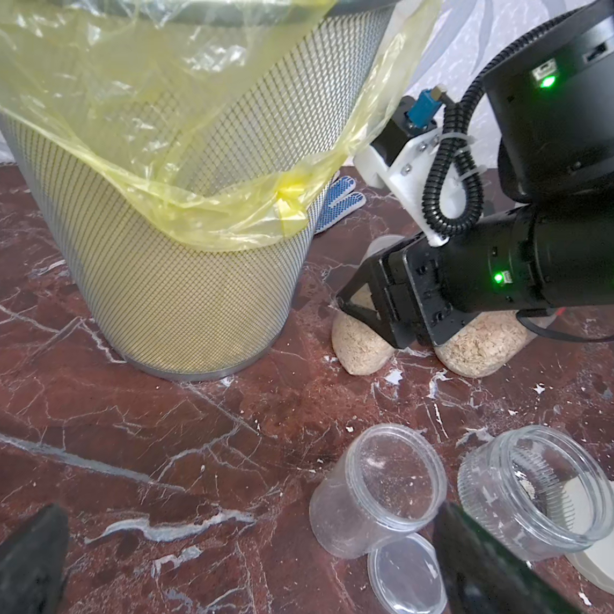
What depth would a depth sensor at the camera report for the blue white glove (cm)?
Around 53.7 cm.
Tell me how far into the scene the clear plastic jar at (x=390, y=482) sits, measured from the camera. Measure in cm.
20.5 cm or so.
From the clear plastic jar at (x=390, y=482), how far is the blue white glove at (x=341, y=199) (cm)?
~42.1 cm
